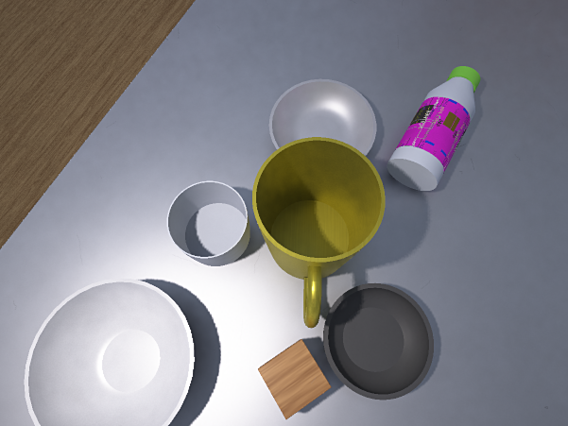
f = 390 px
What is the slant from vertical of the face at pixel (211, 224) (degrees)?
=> 90
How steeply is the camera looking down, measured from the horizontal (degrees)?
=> 72
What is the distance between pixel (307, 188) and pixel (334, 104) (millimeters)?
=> 114
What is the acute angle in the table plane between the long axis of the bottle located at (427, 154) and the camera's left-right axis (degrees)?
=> 58
